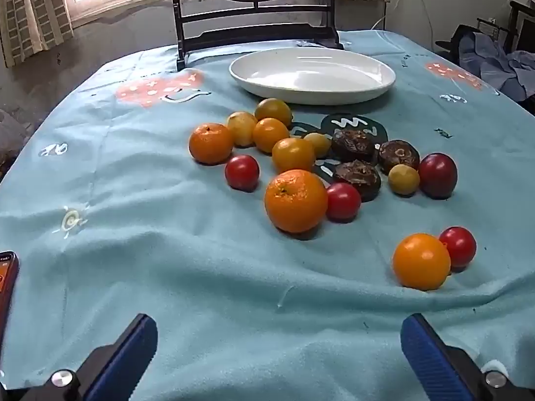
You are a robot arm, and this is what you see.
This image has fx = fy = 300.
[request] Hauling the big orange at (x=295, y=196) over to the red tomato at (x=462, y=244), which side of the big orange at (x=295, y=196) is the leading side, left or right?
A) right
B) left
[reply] A
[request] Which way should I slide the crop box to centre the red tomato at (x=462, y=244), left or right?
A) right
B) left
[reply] A
